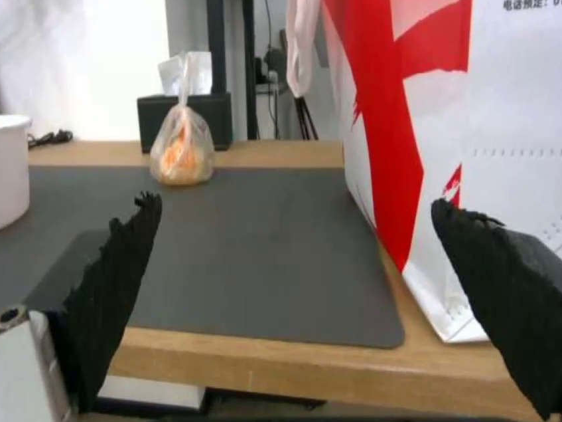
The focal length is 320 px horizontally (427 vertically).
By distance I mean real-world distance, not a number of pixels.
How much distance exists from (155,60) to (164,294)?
0.712m

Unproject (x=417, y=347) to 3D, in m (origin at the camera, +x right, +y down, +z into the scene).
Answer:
(0.094, 0.070, 0.225)

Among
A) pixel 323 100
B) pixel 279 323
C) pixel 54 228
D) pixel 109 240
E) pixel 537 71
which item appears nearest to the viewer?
pixel 109 240

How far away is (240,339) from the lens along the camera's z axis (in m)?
0.236

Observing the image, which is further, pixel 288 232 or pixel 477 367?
pixel 288 232

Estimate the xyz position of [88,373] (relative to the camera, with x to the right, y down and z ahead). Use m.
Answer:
(-0.049, 0.031, 0.080)

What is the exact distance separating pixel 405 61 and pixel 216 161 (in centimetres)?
50.6

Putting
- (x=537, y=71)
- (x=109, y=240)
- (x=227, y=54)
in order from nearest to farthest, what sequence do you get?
1. (x=109, y=240)
2. (x=537, y=71)
3. (x=227, y=54)

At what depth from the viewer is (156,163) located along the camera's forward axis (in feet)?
1.653

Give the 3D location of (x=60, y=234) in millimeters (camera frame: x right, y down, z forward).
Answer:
(-270, 22, 383)

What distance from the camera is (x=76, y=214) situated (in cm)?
43.6

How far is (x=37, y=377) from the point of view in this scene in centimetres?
6.1

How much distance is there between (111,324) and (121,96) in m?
0.921

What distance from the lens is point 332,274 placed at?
0.304 meters

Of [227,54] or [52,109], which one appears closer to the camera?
[52,109]

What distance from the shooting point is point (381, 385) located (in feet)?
0.697

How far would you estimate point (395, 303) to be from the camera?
0.264 m

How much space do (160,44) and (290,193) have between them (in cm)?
57.8

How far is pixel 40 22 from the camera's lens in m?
0.852

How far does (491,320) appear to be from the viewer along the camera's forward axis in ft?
0.314

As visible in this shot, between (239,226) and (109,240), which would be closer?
(109,240)

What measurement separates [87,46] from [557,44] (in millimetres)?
999

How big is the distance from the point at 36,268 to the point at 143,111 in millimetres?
454
